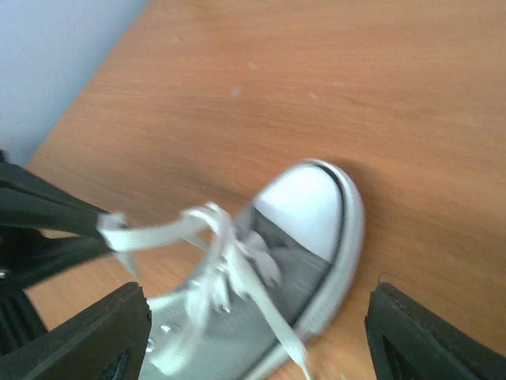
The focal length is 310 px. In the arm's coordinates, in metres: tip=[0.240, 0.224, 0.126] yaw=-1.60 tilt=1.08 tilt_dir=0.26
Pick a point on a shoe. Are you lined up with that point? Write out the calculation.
Shoe: pixel (271, 281)
Going straight down, the gripper lands at: (351, 340)
Gap right in the picture ~ -0.030 m
Gap up in the picture ~ 0.028 m
Picture right, in the arm's axes = (cos(yaw), sin(yaw)) = (cos(-1.60), sin(-1.60)) = (-0.029, -1.000)
Picture up, in the arm's axes = (-sin(yaw), cos(yaw)) = (1.000, -0.029)
Move = gap right * picture right + gap up * picture up = -0.030 * (-0.029, -1.000) + 0.028 * (1.000, -0.029) = (0.029, 0.029) m
Goal = tip + move = (0.240, 0.224) + (0.029, 0.029) = (0.269, 0.253) m
Length of the move = sqrt(0.029**2 + 0.029**2) = 0.041 m
Lined up (within 0.02 m)? 0.041 >= 0.02, so no
